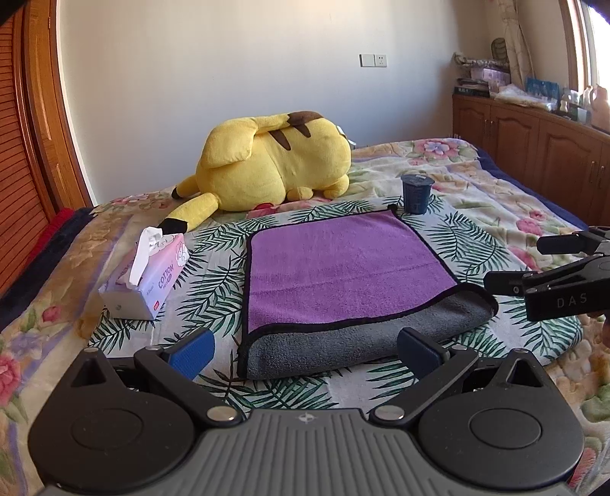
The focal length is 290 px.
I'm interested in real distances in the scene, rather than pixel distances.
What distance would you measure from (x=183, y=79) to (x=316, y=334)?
162.1 cm

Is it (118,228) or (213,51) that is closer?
(118,228)

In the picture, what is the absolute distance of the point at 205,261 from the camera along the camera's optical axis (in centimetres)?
45.2

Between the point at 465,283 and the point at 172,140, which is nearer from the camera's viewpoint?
the point at 465,283

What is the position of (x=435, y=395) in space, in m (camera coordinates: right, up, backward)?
(0.034, -0.035, -0.066)

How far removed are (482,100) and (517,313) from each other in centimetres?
159.3

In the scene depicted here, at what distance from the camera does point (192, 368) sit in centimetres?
11.1

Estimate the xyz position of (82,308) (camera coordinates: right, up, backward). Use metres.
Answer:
(-0.405, -0.078, -0.386)

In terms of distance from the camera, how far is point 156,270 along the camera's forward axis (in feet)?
1.174

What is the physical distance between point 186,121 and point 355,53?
1.057 m

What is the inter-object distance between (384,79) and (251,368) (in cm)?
175.7

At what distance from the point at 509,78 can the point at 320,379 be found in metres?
1.980

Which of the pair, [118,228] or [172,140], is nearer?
[118,228]

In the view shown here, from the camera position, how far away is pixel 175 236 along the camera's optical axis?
0.429 metres

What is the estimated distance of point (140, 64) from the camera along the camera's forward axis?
1096mm

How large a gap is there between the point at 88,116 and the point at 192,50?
0.763m

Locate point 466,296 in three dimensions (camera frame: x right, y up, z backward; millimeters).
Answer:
(185, -37, -294)

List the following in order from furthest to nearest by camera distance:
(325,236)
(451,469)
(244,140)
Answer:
(244,140), (325,236), (451,469)

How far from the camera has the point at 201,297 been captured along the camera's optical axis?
14.92 inches

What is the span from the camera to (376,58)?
1326mm

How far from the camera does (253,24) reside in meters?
1.122

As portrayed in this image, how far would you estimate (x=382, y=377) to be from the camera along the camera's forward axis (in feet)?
0.828

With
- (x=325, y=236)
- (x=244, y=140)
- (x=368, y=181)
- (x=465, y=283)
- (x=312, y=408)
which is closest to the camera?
(x=312, y=408)
